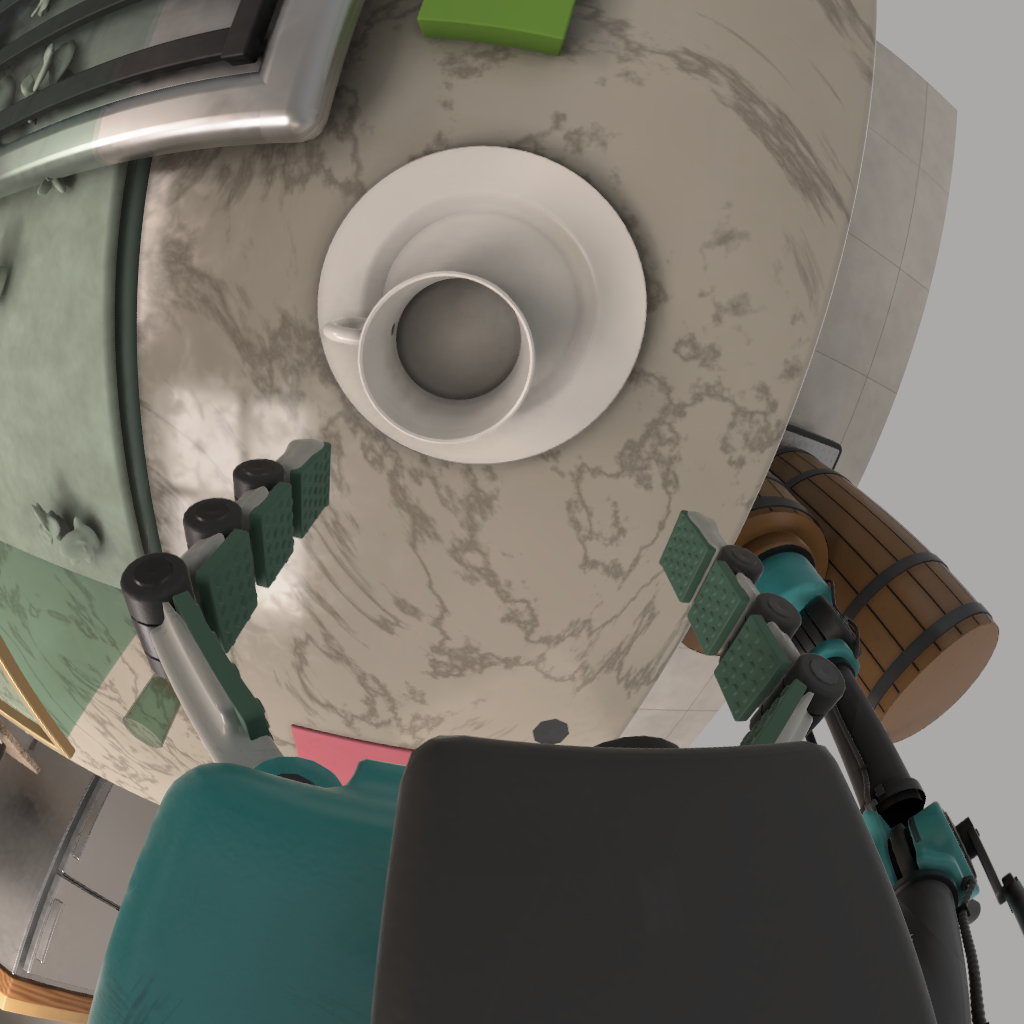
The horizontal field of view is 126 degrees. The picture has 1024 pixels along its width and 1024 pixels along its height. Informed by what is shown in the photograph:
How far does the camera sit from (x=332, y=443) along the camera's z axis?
1.309 feet

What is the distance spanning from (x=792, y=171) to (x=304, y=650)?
2.425ft

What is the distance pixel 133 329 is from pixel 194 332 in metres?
0.080

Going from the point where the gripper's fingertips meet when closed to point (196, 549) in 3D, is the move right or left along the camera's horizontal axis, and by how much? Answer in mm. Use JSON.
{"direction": "left", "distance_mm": 64}

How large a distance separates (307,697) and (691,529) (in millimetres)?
615

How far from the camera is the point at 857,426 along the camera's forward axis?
4.615 feet

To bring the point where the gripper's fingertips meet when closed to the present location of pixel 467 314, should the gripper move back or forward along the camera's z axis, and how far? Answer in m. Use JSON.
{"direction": "forward", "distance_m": 0.188}

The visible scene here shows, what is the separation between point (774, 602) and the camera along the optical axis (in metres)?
0.108

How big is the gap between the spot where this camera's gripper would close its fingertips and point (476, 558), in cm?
31.9

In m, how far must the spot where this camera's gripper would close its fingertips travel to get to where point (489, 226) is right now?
0.269

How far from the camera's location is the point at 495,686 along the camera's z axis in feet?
1.841

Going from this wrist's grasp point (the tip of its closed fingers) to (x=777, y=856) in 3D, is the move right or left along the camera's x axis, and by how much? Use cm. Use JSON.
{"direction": "right", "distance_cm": 1.7}

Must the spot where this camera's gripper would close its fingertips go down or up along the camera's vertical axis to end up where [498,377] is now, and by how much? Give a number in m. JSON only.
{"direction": "up", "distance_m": 0.106}

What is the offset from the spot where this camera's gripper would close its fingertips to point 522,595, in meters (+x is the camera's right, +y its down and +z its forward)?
(0.013, 0.091, 0.338)

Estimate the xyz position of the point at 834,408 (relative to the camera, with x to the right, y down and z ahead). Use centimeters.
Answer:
(117.0, -37.6, 137.5)

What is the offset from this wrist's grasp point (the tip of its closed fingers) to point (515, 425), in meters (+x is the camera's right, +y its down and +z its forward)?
(0.005, -0.069, 0.228)

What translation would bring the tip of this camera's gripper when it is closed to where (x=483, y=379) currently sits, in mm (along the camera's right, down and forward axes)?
(-21, -105, 215)

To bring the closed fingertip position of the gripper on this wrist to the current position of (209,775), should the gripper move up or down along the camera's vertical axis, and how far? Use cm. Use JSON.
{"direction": "down", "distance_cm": 2.8}

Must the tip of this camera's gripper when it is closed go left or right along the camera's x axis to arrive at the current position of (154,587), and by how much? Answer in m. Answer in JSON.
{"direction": "left", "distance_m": 0.063}

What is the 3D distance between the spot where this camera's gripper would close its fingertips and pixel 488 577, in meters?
0.333
